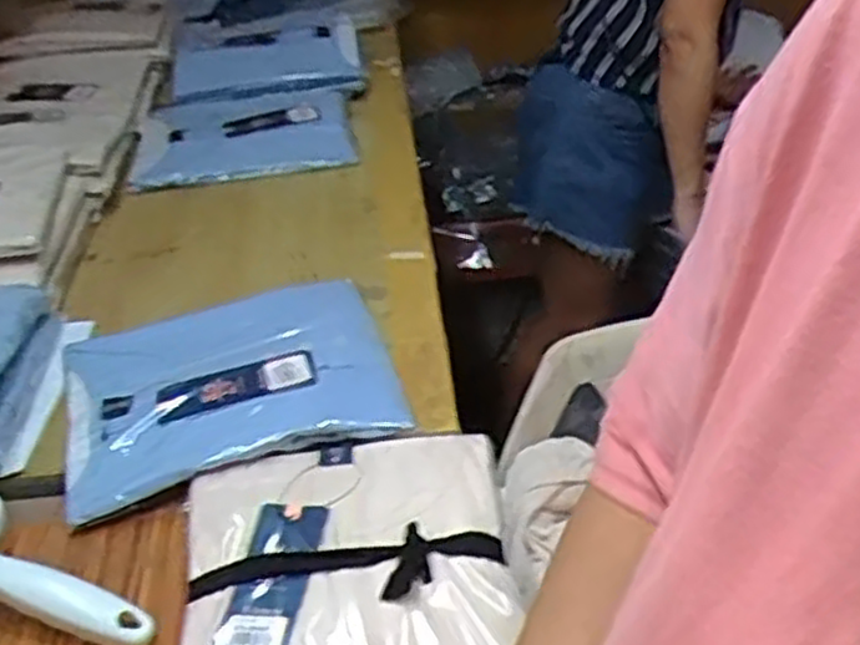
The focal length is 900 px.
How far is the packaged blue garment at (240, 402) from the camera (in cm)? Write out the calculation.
Edge pixels: (66, 448), (388, 352)
True span ≈ 26.3 cm
Apparent span = √((388 - 66)² + (448 - 352)²) = 336 px
Depth = focal length × true span / apparent span = 900 × 26.3 / 336 = 70.4 cm
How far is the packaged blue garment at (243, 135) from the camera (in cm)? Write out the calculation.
Edge pixels: (133, 164), (355, 139)
True span ≈ 27.4 cm
Apparent span = √((355 - 133)² + (164 - 139)²) = 223 px
Depth = focal length × true span / apparent span = 900 × 27.4 / 223 = 110.6 cm
